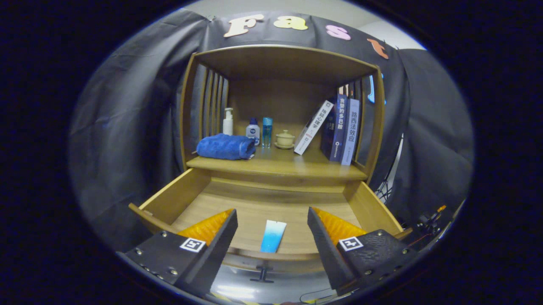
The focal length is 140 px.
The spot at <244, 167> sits 0.35 m from the camera.
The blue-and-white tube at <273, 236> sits 0.26 m from the camera.
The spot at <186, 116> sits 0.31 m from the camera.
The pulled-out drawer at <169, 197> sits 0.25 m from the camera.
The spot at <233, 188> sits 0.46 m from the camera.
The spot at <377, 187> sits 0.86 m from the camera.
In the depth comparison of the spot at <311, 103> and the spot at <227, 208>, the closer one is the spot at <227, 208>.
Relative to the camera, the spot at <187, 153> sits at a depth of 0.34 m.
